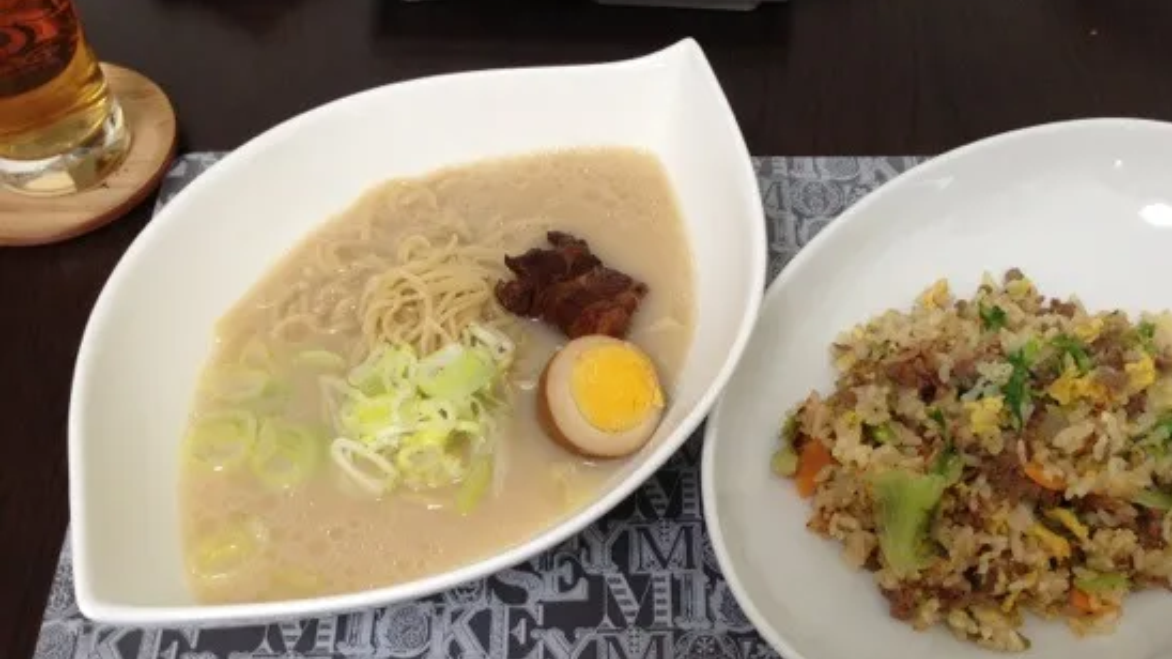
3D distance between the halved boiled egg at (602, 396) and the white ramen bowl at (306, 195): 14.4 centimetres
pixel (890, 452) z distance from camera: 59.5 centimetres
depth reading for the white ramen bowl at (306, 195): 63.8 centimetres
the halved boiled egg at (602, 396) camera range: 58.0 centimetres
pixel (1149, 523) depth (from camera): 59.1 centimetres
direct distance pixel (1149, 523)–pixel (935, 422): 7.9 centimetres
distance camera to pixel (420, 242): 64.1 centimetres
